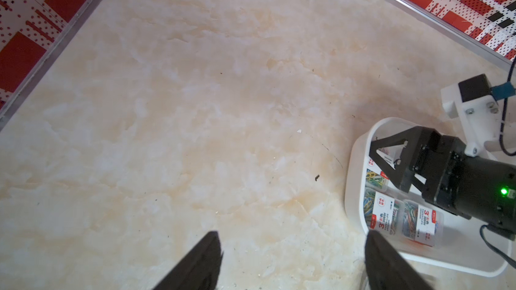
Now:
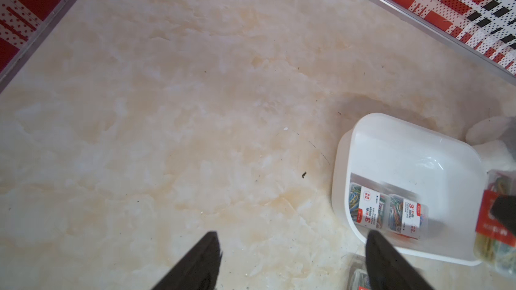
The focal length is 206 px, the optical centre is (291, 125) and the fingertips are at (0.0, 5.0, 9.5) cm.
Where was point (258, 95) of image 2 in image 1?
[272, 97]
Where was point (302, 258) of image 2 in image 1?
[314, 261]
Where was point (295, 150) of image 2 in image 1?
[308, 153]
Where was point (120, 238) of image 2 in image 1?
[139, 235]
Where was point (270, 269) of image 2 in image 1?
[282, 270]
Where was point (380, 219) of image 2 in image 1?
[394, 225]
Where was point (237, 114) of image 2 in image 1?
[251, 116]
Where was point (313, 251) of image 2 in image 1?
[325, 254]
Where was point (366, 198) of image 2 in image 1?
[380, 203]
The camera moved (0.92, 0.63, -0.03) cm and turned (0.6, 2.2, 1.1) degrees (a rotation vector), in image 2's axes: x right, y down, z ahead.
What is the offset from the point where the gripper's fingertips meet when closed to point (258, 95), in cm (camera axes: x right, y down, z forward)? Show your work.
In image 1: (272, 97)
Lens distortion: small
Without the rotation = (272, 97) rotated by (-0.6, -2.2, -1.1) degrees = (264, 100)
Shift in x = 264 - 258 = 6 px, too small to triangulate
Depth ≈ 31.8 cm
Right of the camera ≈ -5.2 cm
Down from the camera ≈ -4.4 cm
From the fingertips = (right, down, depth) - fingertips = (-5.2, -4.4, 31.8) - (0.0, 5.0, 9.5) = (-5.2, -9.4, 22.3) cm
Is that point where the fingertips would close? no
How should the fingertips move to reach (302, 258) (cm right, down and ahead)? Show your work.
In image 1: (314, 261)
Lens distortion: small
Without the rotation = (314, 261) rotated by (-0.6, -2.2, -1.1) degrees = (309, 263)
Shift in x = 309 - 302 = 7 px, too small to triangulate
Depth ≈ 28.3 cm
Right of the camera ≈ 1.5 cm
Down from the camera ≈ 17.1 cm
From the fingertips = (right, down, depth) - fingertips = (1.5, 17.1, 28.3) - (0.0, 5.0, 9.5) = (1.5, 12.1, 18.8) cm
Is that point where the fingertips would close? no
